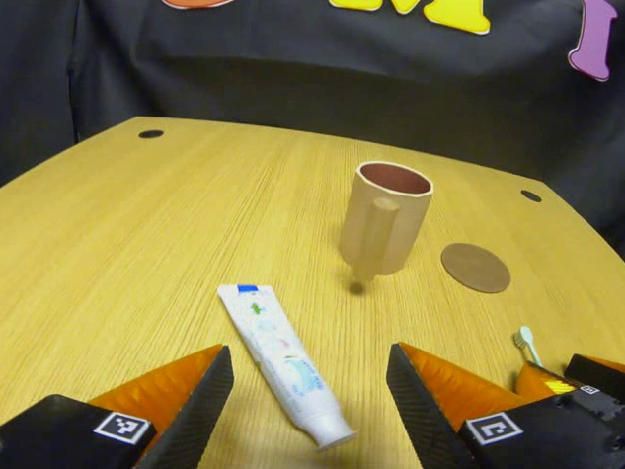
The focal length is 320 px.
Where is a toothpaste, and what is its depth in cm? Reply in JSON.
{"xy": [251, 301], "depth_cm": 23.0}
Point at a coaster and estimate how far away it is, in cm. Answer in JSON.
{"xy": [474, 267], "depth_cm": 33.1}
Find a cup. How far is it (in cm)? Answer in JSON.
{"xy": [382, 227], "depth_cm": 23.4}
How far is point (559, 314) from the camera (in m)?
0.273
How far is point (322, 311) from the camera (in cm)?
25.6
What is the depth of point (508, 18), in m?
0.453
